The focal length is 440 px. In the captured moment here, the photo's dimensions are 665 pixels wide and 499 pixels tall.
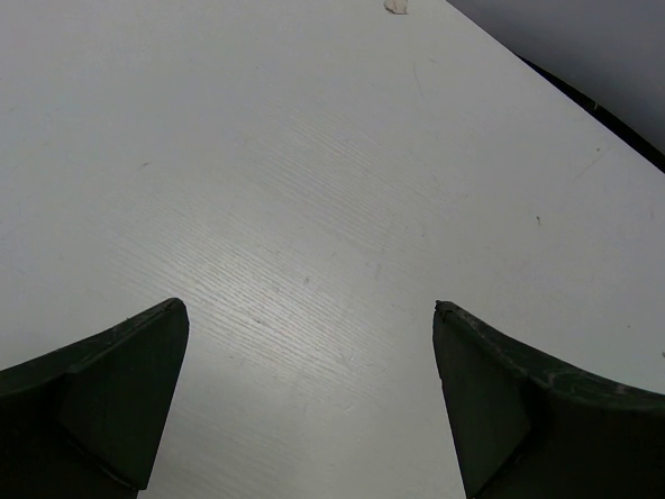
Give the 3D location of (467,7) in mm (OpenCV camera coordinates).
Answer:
(154, -275, 507)

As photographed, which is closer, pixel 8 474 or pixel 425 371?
pixel 8 474

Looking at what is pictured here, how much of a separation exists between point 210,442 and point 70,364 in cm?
24.9

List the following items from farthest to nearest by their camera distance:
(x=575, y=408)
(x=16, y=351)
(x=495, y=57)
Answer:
(x=495, y=57) → (x=16, y=351) → (x=575, y=408)

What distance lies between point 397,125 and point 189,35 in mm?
200

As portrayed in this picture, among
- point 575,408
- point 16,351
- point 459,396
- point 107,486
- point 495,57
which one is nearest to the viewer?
point 575,408

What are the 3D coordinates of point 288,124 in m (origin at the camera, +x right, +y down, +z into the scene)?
(-0.039, -0.109, 0.385)

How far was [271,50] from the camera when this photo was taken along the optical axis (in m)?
0.397

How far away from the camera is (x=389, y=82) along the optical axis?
0.433 metres

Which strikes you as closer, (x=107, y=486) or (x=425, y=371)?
(x=107, y=486)

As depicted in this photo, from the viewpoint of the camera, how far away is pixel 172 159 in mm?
344

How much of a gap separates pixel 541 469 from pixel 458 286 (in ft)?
1.120

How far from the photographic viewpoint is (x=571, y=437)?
0.214ft

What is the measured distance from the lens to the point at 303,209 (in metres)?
0.371

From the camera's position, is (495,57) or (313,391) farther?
(495,57)

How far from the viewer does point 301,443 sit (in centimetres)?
32.6

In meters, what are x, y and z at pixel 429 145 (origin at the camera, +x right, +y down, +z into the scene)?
(0.094, -0.101, 0.431)

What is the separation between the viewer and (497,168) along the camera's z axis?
45.4 cm

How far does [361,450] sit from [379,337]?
8.9 centimetres

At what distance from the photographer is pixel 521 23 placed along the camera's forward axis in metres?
0.503

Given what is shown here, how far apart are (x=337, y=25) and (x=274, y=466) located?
39.3 cm

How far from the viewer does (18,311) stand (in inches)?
11.20

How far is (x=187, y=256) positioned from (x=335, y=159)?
154 millimetres
